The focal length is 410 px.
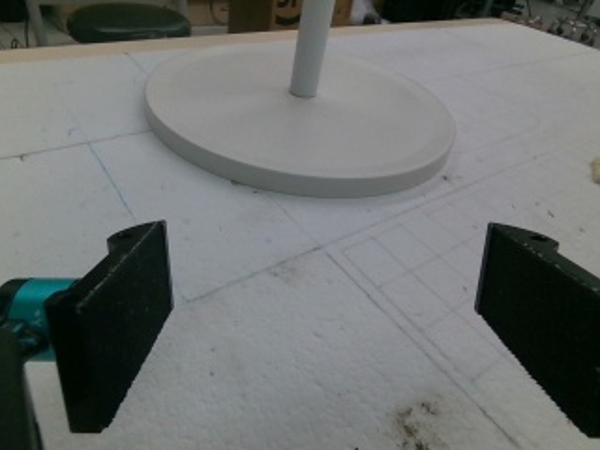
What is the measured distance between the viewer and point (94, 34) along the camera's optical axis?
0.966 metres

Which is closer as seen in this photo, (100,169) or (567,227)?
(100,169)

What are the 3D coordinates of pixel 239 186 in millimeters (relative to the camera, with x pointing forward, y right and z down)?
(209, -32, -20)

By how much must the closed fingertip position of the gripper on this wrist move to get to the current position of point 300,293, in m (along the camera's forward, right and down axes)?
(0.047, -0.005, 0.019)

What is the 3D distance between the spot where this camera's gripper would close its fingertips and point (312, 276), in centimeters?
5.7

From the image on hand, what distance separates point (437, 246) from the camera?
7.72 inches

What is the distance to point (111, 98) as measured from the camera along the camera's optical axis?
0.261m

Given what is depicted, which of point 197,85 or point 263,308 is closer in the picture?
point 263,308

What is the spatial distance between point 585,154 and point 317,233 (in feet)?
0.772

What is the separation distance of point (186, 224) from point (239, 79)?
14.8 cm

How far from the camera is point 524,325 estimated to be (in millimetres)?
88

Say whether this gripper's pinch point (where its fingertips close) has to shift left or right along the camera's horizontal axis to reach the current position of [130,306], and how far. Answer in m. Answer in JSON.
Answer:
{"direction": "left", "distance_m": 0.039}

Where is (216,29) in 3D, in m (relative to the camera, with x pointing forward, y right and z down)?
(2.581, -0.538, -1.256)

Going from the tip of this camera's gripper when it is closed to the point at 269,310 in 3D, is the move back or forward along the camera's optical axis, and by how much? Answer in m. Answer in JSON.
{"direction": "forward", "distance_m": 0.039}

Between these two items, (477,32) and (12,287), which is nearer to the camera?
(12,287)

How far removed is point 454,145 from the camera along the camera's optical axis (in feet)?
0.924

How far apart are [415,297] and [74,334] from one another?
135 millimetres

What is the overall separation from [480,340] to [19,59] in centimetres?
35.0

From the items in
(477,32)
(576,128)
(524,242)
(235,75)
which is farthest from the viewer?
(477,32)

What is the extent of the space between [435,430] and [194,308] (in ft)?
0.295

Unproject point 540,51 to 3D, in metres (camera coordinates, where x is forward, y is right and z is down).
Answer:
(0.518, 0.301, -0.217)

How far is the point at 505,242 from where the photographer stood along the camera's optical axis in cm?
9.5

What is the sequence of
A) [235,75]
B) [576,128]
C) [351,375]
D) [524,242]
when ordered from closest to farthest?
1. [524,242]
2. [351,375]
3. [235,75]
4. [576,128]

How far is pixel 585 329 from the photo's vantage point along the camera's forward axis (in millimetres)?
72

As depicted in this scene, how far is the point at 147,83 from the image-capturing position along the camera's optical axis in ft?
0.856

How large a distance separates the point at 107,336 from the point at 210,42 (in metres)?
0.377

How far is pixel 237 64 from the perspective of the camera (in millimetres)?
309
